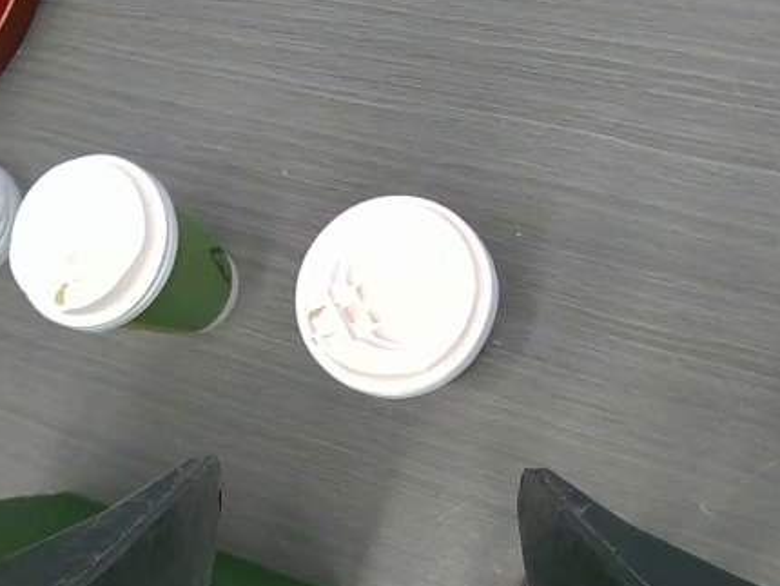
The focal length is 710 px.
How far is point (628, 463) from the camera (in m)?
0.39
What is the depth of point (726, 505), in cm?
37.1
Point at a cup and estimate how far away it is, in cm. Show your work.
Pixel: (106, 258)
Edge pixels: (11, 243), (218, 243)
Size in the image = 218 − 11 = 207 px
True size ≈ 10.9 cm
Depth = focal length × true size / size in the image = 710 × 10.9 / 207 = 37.4 cm
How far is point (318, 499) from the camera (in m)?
0.43
